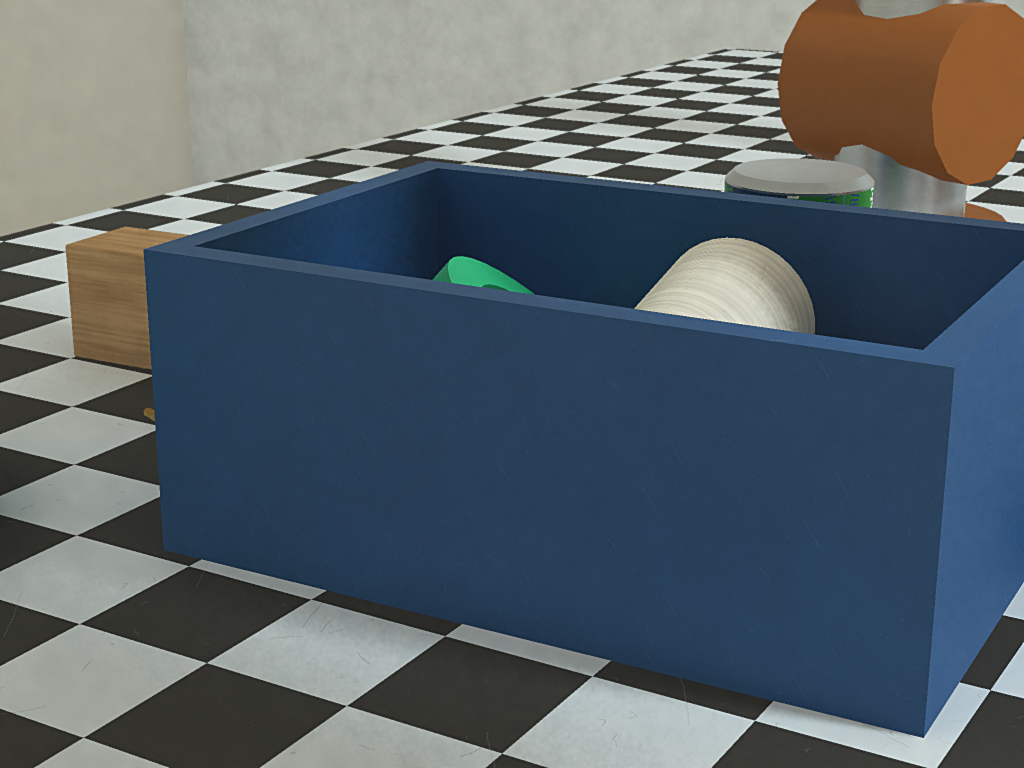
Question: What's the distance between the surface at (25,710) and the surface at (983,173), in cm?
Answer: ~69.2cm.

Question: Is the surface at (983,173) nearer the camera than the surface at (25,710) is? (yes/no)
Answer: No.

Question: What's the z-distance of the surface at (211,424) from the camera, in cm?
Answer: ~64.0cm.

